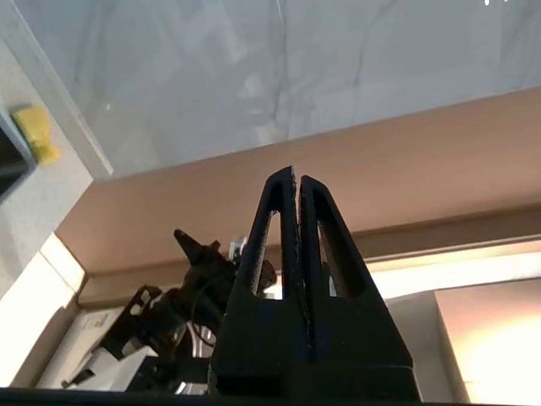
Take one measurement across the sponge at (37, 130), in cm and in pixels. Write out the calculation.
Actual size ≈ 10.5 cm
Opposite edges: (25, 107), (55, 161)
Apparent size = √((55 - 25)² + (161 - 107)²) = 62 px
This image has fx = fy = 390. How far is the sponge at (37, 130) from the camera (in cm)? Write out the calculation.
Distance = focal length × actual size / apparent size = 390 × 10.5 / 62 = 66.0 cm
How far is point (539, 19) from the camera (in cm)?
55.0
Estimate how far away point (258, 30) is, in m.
0.630
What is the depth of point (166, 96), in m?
0.713
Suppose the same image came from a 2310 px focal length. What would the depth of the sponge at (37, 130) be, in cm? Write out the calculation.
Distance = focal length × actual size / apparent size = 2310 × 10.5 / 62 = 391.2 cm
